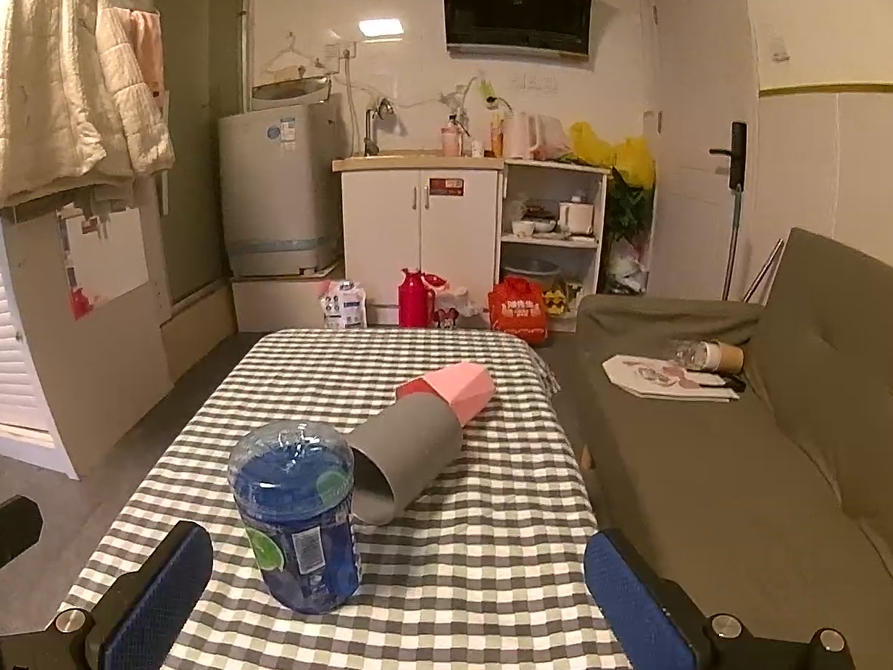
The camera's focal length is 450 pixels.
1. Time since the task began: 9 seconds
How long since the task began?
It has been 9 seconds since the task began.
2. Test: the thing at pixel column 296, row 513 width greater than 0.14m?
no
3. What is the distance between the camera and the thing at pixel column 296, row 513?
0.222m
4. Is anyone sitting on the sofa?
No, nobody is sitting on the sofa.
5. What's the distance between the grey tube at pixel column 409, row 452 and the washing machine at pixel column 278, row 194?
1.814m
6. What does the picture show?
A small room with a checkered-cloth-covered table holding a blue container, a grey tube and a pink object, beside a sofa, with a sink, cabinets and a washing machine in the background.
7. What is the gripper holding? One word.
Nothing
